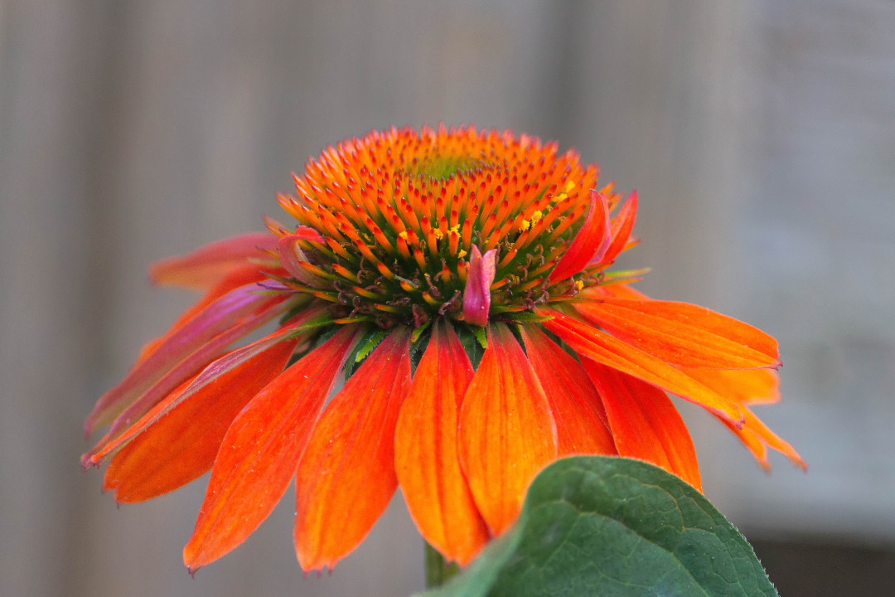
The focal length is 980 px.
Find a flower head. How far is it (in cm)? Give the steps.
Position in the image: (422, 352)
Opposite edges: (89, 417), (760, 331)
Size in the image = sqrt((760 - 89)^2 + (417 - 331)^2) = 676 px
Physical size ≈ 7.0 cm
Distance from the camera = focal length * physical size / size in the image = 980 * 7.0 / 676 = 10.1 cm
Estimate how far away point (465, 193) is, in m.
0.107
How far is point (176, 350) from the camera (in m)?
0.111
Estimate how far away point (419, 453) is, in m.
0.085
